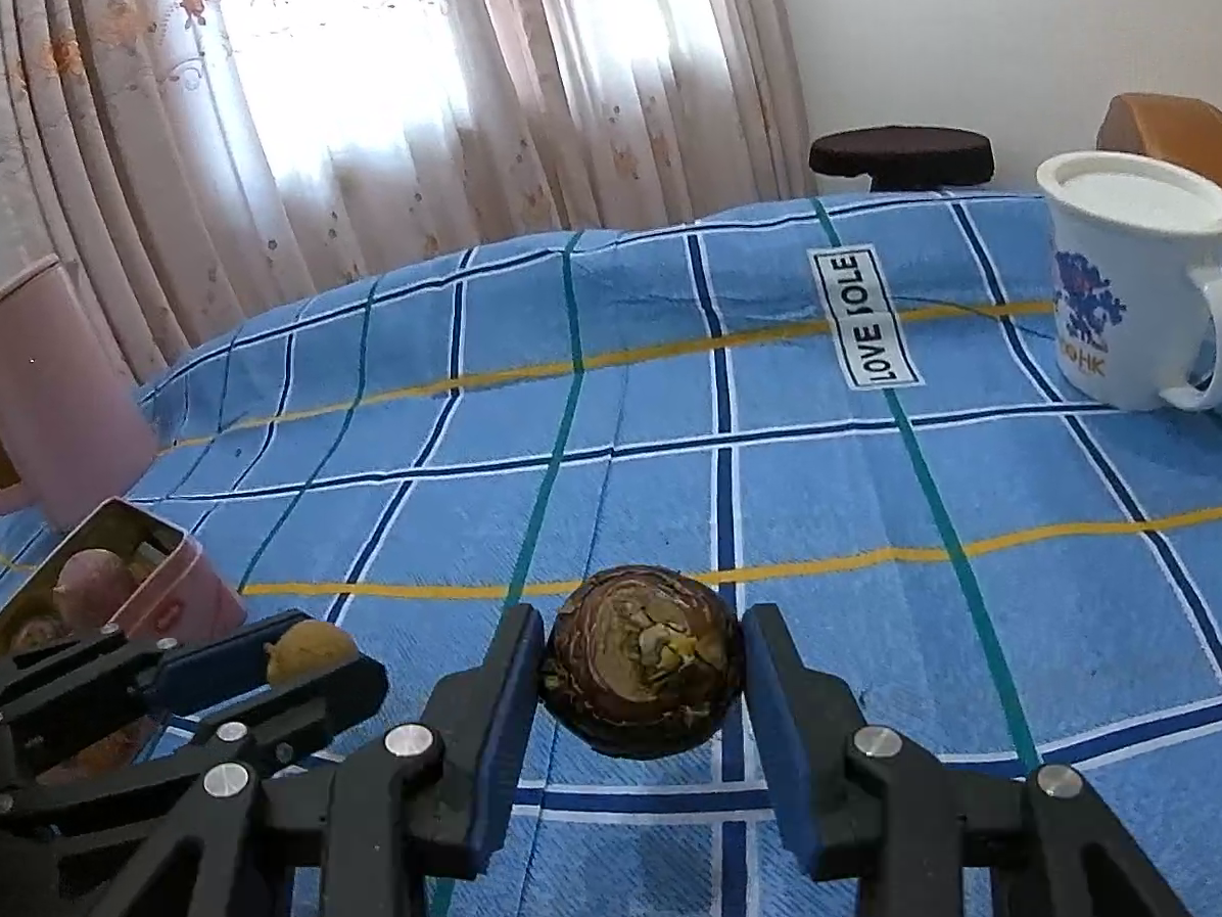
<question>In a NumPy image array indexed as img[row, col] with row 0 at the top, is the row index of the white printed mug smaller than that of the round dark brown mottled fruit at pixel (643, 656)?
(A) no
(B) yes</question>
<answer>B</answer>
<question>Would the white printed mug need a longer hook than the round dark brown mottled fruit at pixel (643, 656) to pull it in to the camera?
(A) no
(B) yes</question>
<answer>B</answer>
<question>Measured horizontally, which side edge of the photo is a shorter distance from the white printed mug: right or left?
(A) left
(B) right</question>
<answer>B</answer>
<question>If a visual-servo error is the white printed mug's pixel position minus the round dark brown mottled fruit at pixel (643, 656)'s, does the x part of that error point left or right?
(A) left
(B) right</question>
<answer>B</answer>
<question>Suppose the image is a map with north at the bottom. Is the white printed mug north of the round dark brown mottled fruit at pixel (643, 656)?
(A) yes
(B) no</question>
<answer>B</answer>
